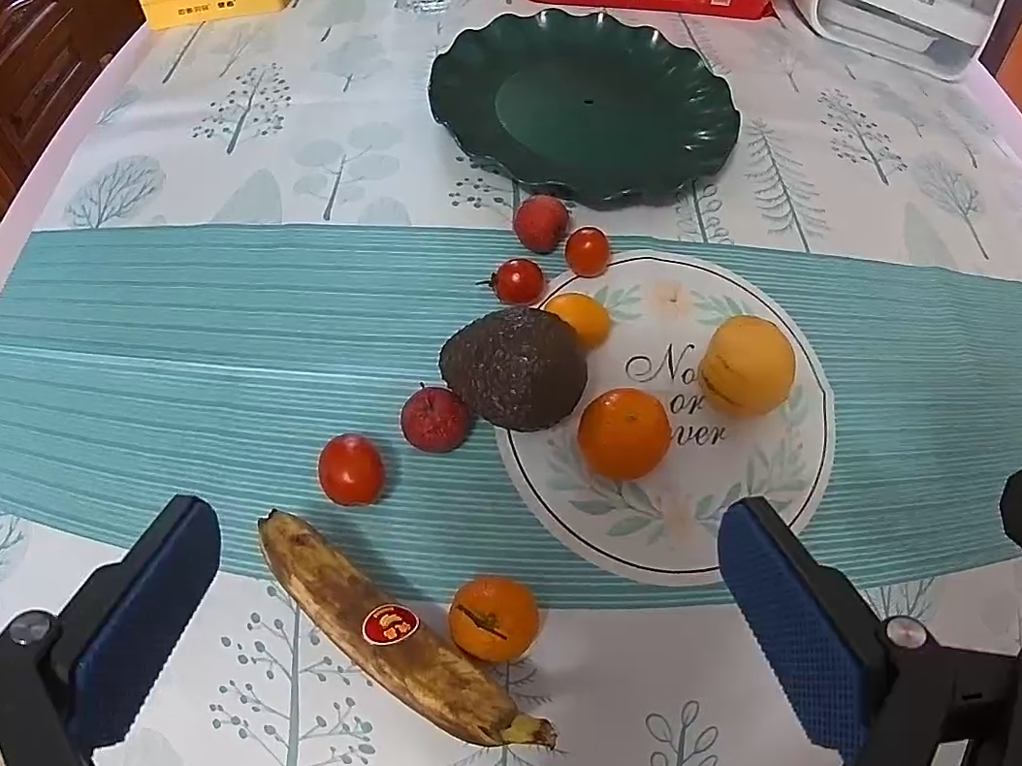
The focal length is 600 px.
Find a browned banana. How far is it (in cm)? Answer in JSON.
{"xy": [399, 632], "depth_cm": 22.9}
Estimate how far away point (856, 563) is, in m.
0.257
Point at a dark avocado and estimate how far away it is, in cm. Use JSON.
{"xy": [515, 369], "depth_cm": 27.2}
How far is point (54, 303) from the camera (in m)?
0.367
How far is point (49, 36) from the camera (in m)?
1.136
